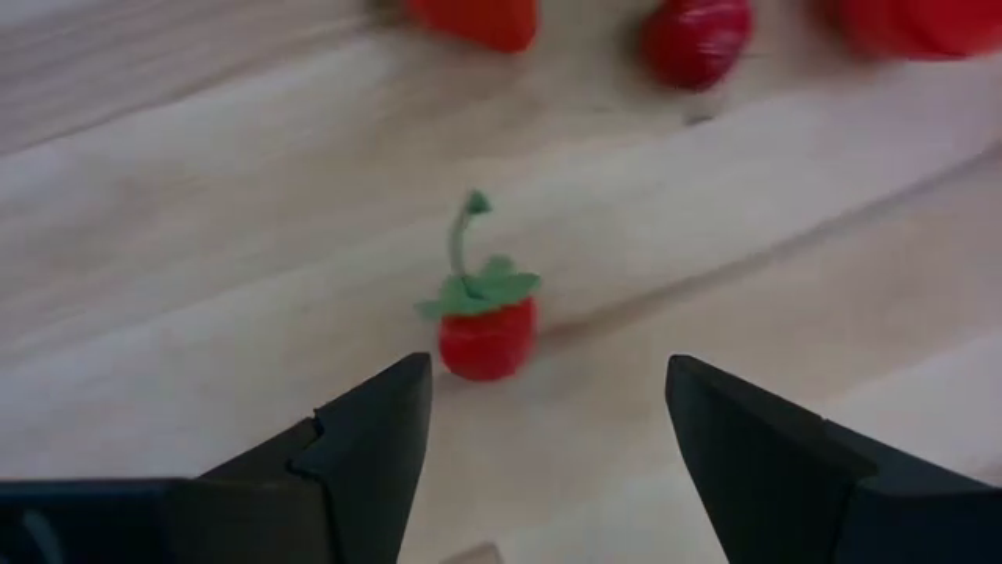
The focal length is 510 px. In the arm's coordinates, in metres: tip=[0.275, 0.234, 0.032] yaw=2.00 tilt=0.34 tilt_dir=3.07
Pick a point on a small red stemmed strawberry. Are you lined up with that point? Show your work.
Small red stemmed strawberry: at (487, 332)
Spot straight below the gripper: (526, 353)
Gap right in the image ≈ -0.012 m
Gap up in the image ≈ 0.009 m
Image right, in the arm's axes = (cos(yaw), sin(yaw)) = (cos(2.00), sin(2.00)) = (-0.416, 0.909)
Image up, in the arm's axes = (-sin(yaw), cos(yaw)) = (-0.909, -0.416)
Move = gap right × image right + gap up × image up = -0.012 × (-0.416, 0.909) + 0.009 × (-0.909, -0.416) = (-0.003, -0.015) m
New position = tip + move = (0.275, 0.234) + (-0.003, -0.015) = (0.272, 0.219) m
Length of the move = √((-0.003)² + (-0.015)²) = 0.015 m
Lined up (within 0.02 m)? 0.015 < 0.02, so yes
